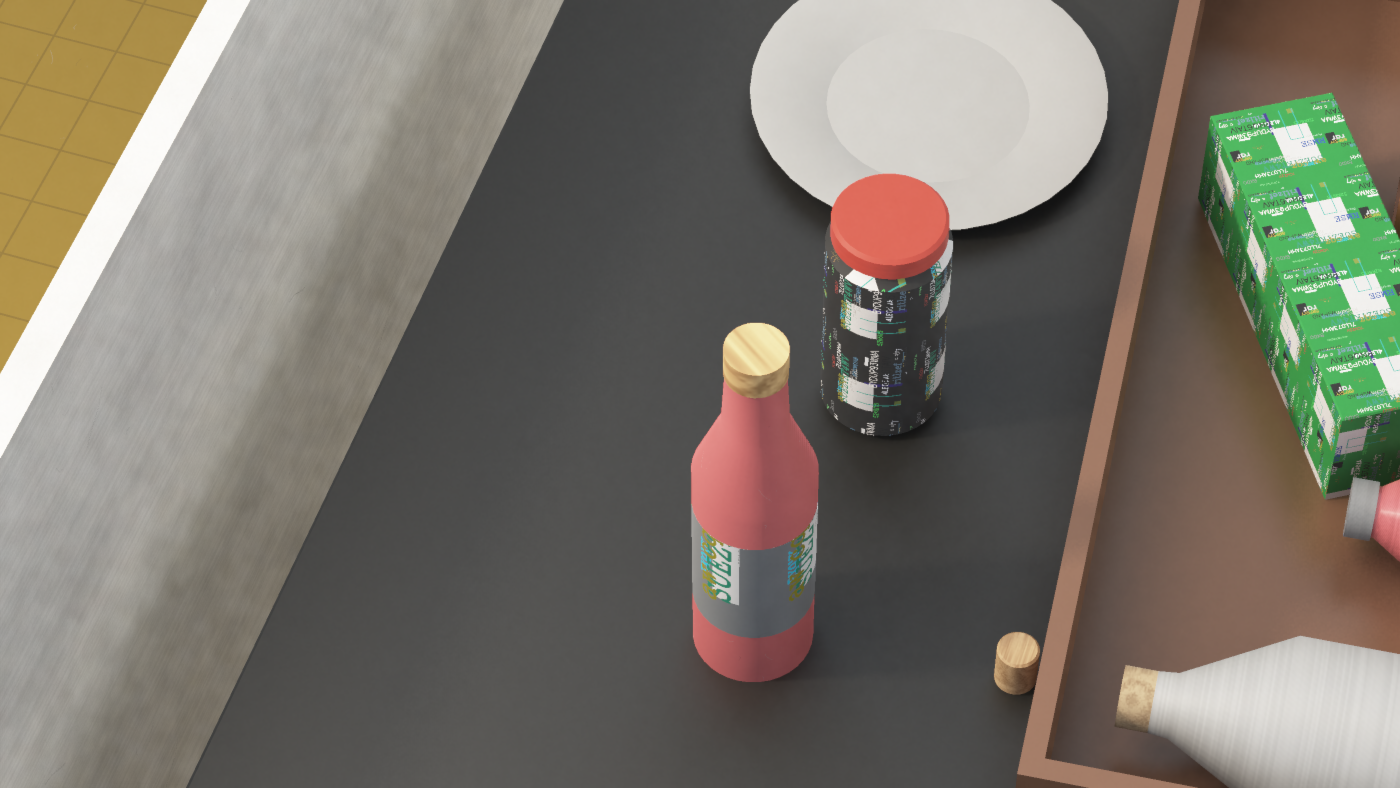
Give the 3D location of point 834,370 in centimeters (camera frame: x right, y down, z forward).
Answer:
(6.8, -1.2, 196.0)

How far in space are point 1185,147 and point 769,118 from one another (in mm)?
228

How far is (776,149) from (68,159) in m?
1.042

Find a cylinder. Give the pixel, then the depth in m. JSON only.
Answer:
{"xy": [1016, 663], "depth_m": 1.876}

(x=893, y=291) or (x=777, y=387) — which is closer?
(x=777, y=387)

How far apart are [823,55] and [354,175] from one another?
0.888 feet

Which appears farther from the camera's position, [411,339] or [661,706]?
[411,339]

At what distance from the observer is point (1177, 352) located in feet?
6.624

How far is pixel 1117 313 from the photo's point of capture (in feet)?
6.376

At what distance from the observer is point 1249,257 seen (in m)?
2.008

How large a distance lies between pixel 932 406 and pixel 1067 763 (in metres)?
0.264

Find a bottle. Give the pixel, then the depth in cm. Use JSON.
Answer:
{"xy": [754, 518], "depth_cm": 179.0}

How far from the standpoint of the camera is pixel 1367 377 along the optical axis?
1.922 metres

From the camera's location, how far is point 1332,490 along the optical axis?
195.6cm

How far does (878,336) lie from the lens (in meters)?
1.917

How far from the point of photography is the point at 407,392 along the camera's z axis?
2.009 m

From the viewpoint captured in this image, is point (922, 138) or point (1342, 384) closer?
point (1342, 384)

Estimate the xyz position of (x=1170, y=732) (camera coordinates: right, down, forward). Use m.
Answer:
(0.223, 0.160, 1.825)

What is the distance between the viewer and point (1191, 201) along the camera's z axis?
208.0 cm
